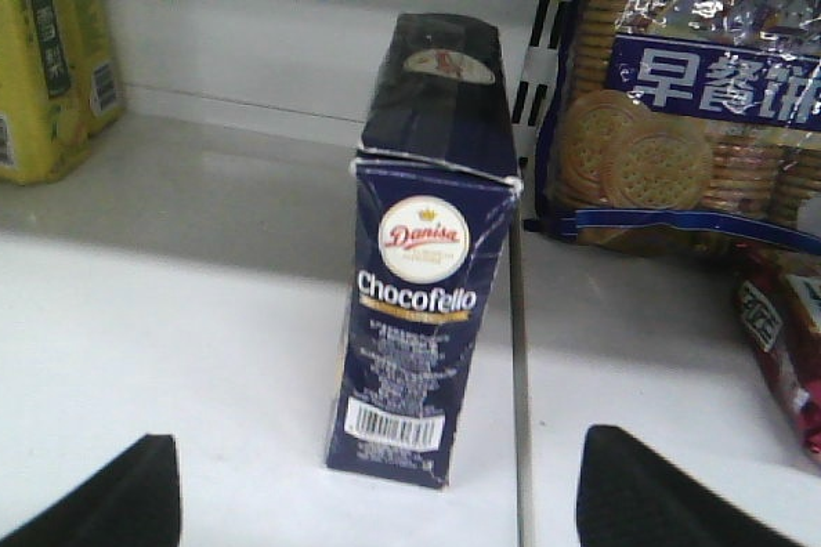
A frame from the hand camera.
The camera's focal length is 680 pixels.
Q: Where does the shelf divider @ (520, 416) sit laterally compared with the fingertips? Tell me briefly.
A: Best guess: 0.060 metres right.
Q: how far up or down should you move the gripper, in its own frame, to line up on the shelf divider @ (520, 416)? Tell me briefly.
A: Shift 0.070 metres down.
